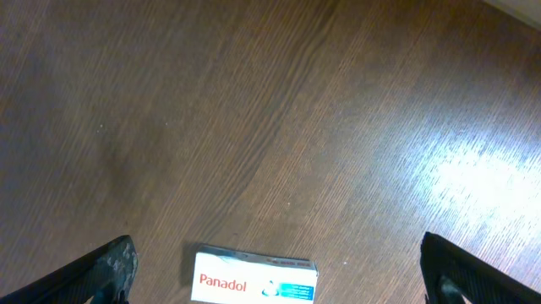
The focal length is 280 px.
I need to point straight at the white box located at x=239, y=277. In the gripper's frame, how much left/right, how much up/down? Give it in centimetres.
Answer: Left: 2.9 centimetres, then down: 15.3 centimetres
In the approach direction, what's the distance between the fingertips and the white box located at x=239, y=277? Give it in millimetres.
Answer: 121 millimetres
